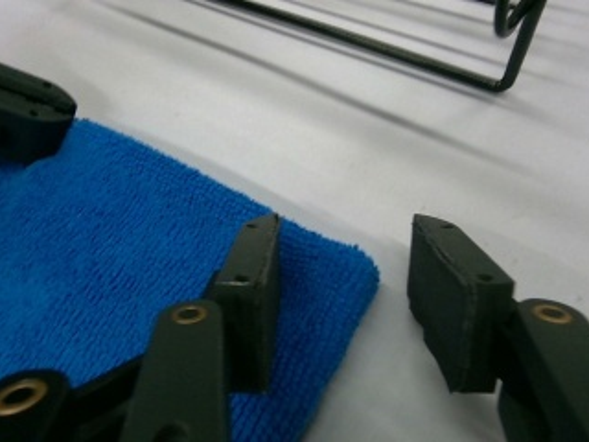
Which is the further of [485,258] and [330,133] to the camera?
[330,133]

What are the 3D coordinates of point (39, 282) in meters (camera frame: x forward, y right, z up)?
(0.116, -0.072, -0.017)

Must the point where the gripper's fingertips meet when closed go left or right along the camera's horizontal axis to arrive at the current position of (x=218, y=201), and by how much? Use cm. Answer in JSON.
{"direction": "left", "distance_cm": 3.4}

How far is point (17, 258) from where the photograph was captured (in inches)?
4.56

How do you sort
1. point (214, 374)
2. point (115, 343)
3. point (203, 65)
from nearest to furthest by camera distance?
point (214, 374) < point (115, 343) < point (203, 65)

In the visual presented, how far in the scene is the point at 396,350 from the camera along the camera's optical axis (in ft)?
0.34

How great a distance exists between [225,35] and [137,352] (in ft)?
0.47

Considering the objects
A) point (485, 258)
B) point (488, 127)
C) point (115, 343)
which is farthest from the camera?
point (488, 127)

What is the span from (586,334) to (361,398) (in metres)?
0.06

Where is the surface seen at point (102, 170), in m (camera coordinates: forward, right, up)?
(0.142, -0.067, 0.018)

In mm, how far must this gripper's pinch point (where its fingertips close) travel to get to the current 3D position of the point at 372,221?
16

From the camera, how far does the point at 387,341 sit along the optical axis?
10.6 cm

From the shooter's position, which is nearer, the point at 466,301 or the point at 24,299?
the point at 466,301

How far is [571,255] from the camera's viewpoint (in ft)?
0.35

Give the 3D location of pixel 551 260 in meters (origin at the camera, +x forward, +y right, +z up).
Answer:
(0.106, 0.070, -0.011)

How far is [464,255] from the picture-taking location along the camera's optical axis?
7.5cm

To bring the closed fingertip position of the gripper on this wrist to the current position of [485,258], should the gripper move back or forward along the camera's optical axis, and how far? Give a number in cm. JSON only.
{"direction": "back", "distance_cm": 3.8}

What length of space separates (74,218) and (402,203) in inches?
4.12

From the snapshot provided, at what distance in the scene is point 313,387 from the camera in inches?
3.25

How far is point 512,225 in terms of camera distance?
0.11 m

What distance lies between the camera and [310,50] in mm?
164

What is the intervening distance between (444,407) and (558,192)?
0.232 feet

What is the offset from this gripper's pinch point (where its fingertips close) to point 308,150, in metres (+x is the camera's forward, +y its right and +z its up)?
(0.029, -0.009, 0.031)

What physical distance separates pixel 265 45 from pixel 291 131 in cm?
5.1

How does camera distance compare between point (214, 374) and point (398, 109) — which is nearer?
point (214, 374)

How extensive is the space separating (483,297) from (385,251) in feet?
0.17

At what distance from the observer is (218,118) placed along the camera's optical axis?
0.514 feet
